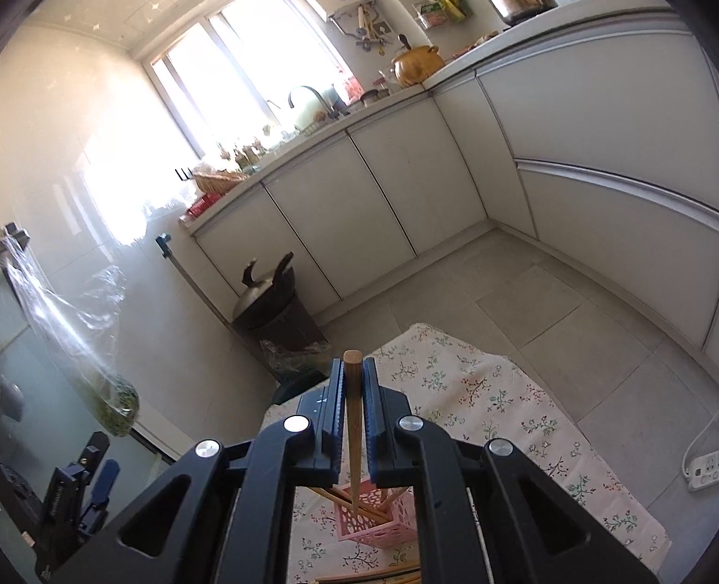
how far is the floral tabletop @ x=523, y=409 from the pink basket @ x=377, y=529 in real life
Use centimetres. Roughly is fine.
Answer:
Approx. 27 centimetres.
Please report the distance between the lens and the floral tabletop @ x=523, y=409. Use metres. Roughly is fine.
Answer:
Approx. 0.35 metres.
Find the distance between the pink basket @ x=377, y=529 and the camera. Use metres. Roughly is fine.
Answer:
Approx. 0.23 metres.
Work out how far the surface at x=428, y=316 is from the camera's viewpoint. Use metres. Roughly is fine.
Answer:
Approx. 1.09 metres.
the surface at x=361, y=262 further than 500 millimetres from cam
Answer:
Yes.
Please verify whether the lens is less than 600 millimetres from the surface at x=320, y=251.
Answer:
No.
